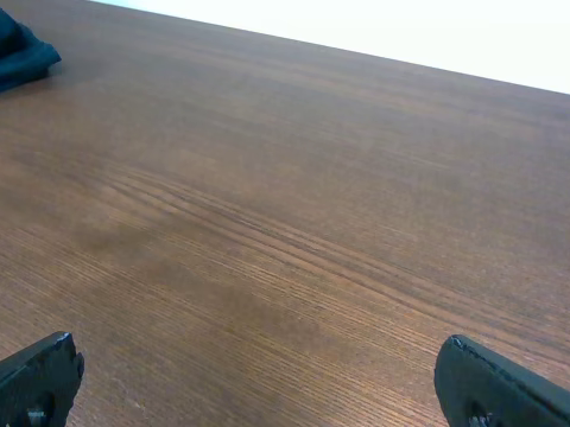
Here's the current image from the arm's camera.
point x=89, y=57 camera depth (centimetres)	53.5
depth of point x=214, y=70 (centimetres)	52.0
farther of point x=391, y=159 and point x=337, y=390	point x=391, y=159
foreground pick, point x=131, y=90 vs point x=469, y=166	point x=469, y=166
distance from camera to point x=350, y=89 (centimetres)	50.2
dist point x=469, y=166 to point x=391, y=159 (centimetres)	7.7
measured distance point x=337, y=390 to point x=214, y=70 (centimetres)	43.8
